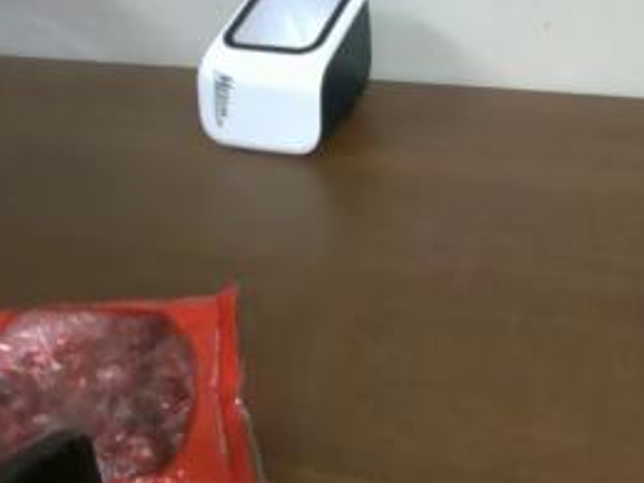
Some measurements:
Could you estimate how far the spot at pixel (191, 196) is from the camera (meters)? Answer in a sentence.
The spot at pixel (191, 196) is at a depth of 0.526m.
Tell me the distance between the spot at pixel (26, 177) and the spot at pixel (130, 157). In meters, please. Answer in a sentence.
The actual distance between the spot at pixel (26, 177) and the spot at pixel (130, 157) is close to 0.064m.
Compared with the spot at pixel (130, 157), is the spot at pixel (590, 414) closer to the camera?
Yes
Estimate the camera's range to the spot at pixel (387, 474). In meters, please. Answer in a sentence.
The camera is separated from the spot at pixel (387, 474) by 0.321m.
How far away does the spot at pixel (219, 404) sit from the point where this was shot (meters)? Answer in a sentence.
The estimated depth of the spot at pixel (219, 404) from the camera is 0.337m.
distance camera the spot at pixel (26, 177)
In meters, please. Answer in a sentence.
As far as I can tell, the spot at pixel (26, 177) is 0.569m from the camera.
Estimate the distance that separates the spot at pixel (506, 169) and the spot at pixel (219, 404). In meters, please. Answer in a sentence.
Going straight from the spot at pixel (506, 169) to the spot at pixel (219, 404) covers 0.260m.
